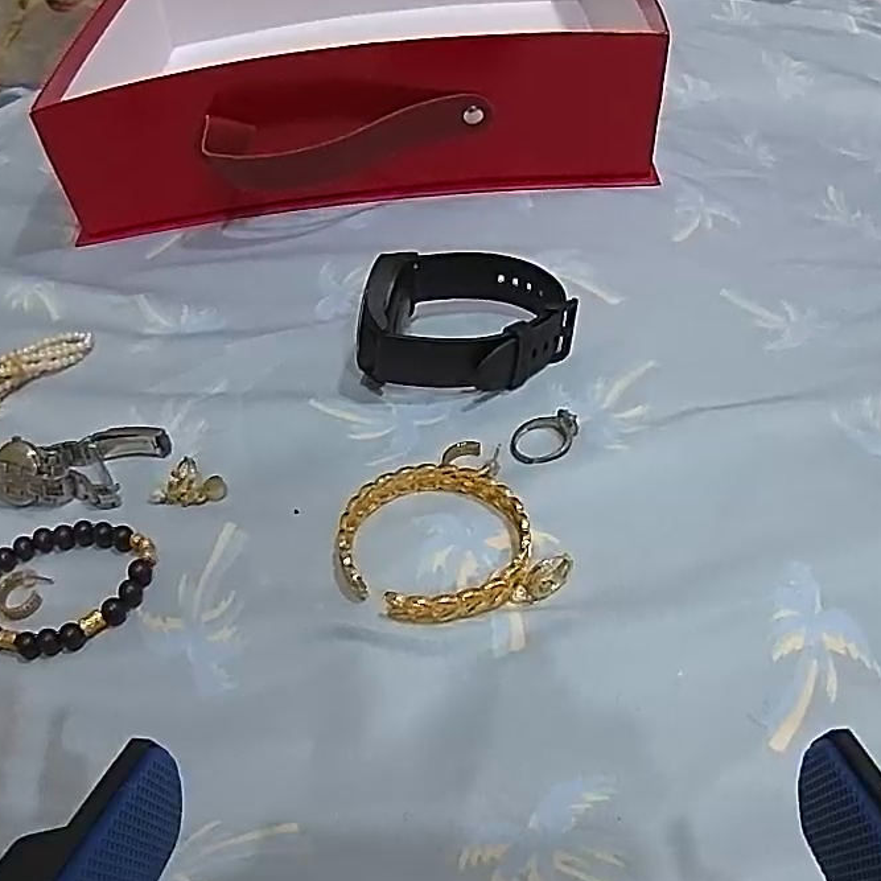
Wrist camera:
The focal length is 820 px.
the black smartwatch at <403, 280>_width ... 0.078 m.
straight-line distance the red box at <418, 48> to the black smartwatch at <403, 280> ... 0.136 m.
